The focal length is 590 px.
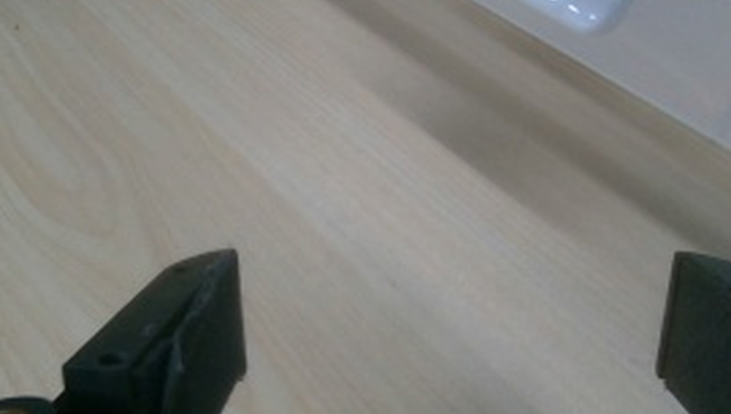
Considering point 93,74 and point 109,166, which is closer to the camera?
point 109,166

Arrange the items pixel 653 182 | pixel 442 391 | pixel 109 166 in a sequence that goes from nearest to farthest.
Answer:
pixel 442 391 → pixel 653 182 → pixel 109 166

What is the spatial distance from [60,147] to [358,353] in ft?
0.437

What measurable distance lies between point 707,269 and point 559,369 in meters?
0.070

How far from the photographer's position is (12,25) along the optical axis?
25.4 centimetres

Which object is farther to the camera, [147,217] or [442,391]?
[147,217]

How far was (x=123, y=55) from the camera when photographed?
0.235 m

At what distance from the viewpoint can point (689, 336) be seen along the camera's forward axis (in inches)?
3.49

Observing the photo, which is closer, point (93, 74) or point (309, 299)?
point (309, 299)

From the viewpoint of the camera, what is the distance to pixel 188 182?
0.196 m

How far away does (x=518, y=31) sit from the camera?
8.41 inches

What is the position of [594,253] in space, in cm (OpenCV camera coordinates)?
(6.5, 1.3, 16.3)

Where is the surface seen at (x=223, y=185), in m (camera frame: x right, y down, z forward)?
(-0.046, -0.007, 0.193)

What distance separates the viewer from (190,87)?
0.722 feet

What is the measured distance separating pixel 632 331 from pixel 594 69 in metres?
0.094

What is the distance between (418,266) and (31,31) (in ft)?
0.632

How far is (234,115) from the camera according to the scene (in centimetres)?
21.0

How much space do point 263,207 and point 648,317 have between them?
0.382ft

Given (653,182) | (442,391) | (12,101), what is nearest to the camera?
(442,391)

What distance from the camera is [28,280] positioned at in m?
0.184

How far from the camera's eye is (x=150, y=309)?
7.8 cm

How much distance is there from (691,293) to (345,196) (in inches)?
4.46

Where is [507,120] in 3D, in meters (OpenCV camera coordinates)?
(0.047, -0.028, 0.193)
